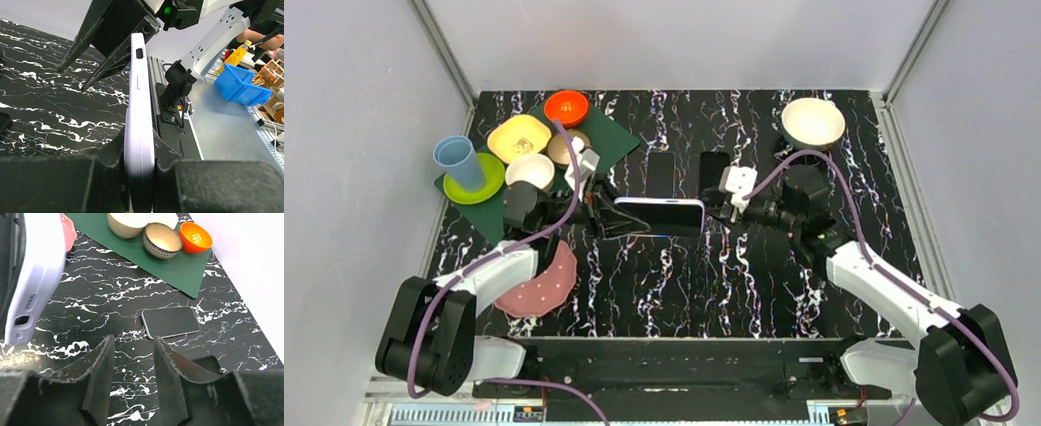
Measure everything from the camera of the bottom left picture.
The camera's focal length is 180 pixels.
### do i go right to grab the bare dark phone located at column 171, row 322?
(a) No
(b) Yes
(b)

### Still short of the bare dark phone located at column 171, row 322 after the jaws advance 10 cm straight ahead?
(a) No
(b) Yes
(b)

